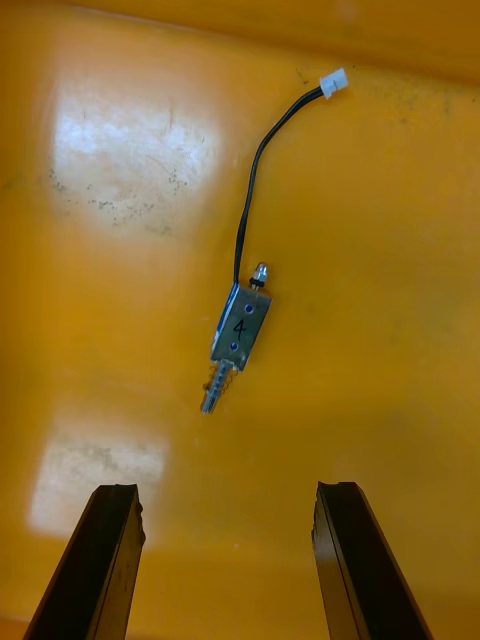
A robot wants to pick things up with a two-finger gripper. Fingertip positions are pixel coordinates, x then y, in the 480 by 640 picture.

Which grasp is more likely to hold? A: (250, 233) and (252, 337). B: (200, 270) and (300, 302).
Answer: B

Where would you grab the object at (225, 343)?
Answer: [[182, 331], [270, 365]]

